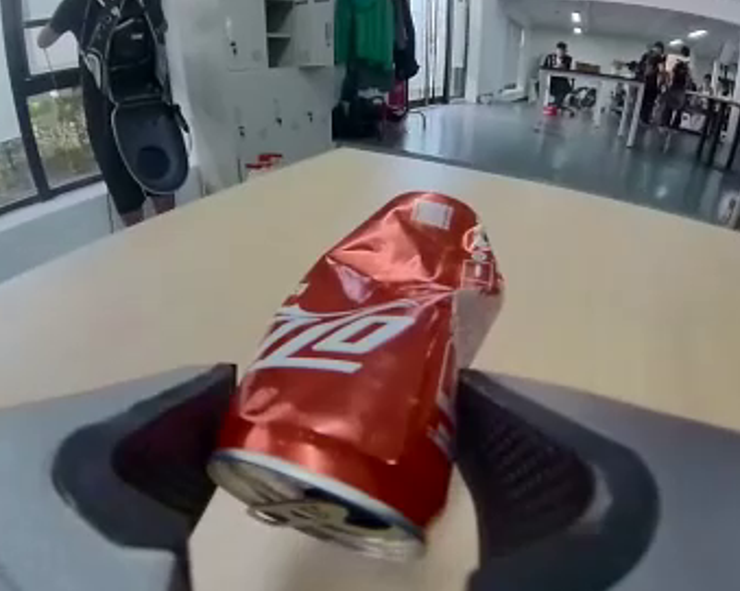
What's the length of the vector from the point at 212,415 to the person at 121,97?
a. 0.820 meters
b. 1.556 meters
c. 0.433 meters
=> b.
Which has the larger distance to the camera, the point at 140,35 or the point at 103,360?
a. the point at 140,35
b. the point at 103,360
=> a.
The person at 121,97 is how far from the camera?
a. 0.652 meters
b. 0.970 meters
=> b.
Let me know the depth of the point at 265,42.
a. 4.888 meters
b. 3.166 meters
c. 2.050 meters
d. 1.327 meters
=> d.
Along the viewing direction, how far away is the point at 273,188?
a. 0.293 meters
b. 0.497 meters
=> b.
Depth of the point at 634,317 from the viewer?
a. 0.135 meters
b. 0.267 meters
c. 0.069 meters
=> b.
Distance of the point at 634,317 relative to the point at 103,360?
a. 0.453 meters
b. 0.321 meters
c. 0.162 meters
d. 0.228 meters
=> a.
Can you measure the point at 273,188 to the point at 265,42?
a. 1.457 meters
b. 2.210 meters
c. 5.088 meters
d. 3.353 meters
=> a.
